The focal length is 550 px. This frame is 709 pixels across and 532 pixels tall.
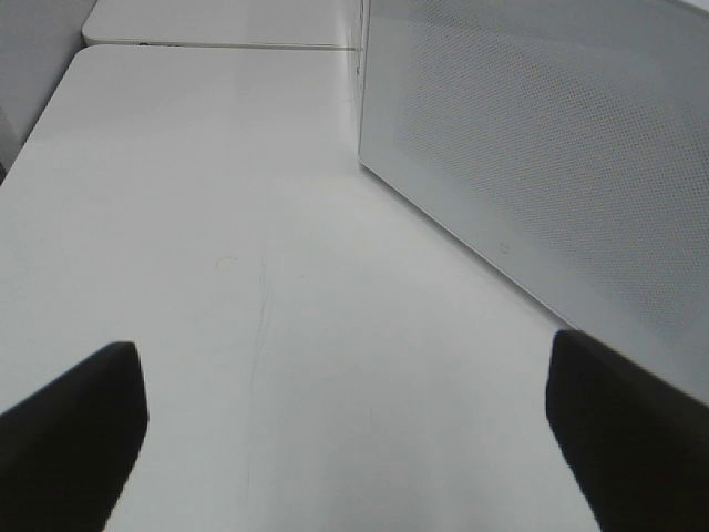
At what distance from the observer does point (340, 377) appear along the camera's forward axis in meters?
0.392

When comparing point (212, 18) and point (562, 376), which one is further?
point (212, 18)

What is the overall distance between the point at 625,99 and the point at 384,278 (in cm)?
22.3

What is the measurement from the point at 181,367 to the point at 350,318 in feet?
0.423

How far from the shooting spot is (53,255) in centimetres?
45.9

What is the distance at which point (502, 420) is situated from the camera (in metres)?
0.374

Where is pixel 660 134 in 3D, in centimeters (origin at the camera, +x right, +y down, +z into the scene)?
(16.3, -5.7, 29.2)

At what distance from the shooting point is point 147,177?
52.5cm

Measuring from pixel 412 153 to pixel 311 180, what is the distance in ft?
0.367

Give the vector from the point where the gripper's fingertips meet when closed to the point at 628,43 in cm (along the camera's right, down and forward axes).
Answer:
(14.2, -13.4, 16.3)

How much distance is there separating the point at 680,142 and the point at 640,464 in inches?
9.76

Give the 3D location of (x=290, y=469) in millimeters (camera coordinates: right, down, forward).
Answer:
(-39, 144, 349)

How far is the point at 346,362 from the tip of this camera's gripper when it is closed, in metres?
0.285

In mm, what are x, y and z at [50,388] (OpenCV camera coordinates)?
(-52, 25, 96)

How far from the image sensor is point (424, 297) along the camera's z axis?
0.440 m

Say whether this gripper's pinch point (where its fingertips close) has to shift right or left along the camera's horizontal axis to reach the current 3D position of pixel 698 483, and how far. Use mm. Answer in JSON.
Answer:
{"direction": "right", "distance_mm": 47}

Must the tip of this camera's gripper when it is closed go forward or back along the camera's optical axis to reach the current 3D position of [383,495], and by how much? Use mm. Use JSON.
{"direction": "forward", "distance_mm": 219}

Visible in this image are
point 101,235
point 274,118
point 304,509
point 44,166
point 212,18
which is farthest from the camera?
point 212,18

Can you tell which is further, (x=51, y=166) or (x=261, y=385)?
(x=51, y=166)

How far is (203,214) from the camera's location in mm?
495

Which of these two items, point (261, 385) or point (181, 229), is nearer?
point (261, 385)

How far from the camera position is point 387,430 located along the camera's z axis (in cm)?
36.7

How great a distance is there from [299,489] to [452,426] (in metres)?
0.108

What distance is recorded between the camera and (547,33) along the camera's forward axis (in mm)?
318

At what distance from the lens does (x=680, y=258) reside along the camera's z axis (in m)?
0.316

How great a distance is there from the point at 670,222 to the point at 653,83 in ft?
0.260

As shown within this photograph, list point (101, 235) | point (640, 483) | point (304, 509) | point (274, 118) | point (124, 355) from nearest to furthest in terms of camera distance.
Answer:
point (640, 483) < point (124, 355) < point (304, 509) < point (101, 235) < point (274, 118)
